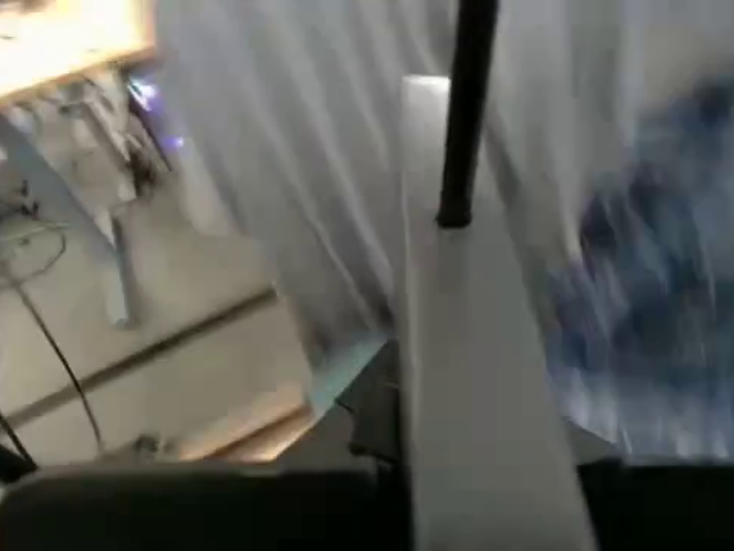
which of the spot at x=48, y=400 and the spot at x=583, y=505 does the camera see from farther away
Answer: the spot at x=48, y=400
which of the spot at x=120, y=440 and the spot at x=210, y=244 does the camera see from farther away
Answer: the spot at x=210, y=244
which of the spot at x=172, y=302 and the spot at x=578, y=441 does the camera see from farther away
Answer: the spot at x=172, y=302
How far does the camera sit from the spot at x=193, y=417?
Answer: 4.8 ft
